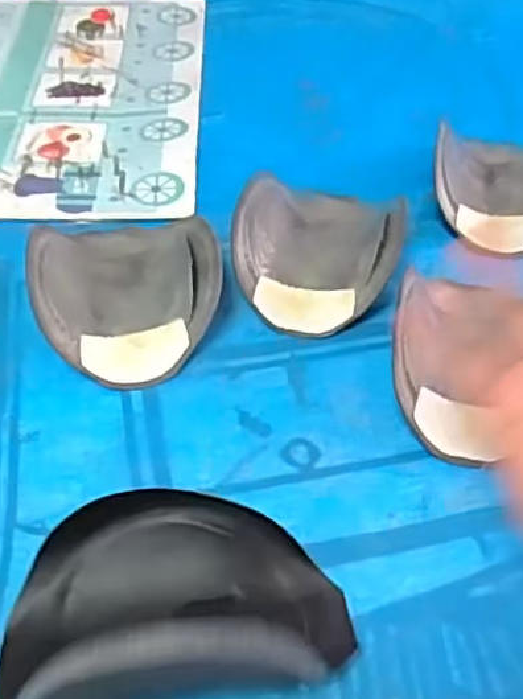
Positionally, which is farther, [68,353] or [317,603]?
[68,353]

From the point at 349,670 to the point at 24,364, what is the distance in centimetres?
26.5

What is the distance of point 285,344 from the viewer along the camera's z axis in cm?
50.5

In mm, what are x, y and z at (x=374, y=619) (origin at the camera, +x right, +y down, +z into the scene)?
(53, 127, 371)

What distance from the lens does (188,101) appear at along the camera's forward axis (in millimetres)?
721

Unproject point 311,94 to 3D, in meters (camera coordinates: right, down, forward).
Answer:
(0.045, -0.230, 0.739)

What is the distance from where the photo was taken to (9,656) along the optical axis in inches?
13.98

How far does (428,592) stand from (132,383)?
8.21 inches

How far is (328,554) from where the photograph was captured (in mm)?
403

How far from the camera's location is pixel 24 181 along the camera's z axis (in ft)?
2.059

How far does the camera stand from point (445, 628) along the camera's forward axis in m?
0.370

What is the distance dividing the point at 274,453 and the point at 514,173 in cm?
32.5

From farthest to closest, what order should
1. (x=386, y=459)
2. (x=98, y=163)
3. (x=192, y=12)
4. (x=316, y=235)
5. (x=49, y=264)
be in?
(x=192, y=12), (x=98, y=163), (x=316, y=235), (x=49, y=264), (x=386, y=459)

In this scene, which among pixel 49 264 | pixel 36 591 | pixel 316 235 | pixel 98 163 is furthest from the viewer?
pixel 98 163

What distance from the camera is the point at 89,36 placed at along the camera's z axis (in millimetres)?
829

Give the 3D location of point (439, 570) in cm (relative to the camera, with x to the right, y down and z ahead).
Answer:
(8.9, 11.0, 39.4)

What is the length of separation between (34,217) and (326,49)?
14.43 inches

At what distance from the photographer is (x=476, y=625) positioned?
14.59 inches

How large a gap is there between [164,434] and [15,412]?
0.289 ft

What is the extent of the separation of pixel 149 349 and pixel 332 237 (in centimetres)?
16.5

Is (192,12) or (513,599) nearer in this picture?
(513,599)

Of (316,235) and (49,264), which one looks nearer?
(49,264)

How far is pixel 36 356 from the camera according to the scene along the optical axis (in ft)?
1.620
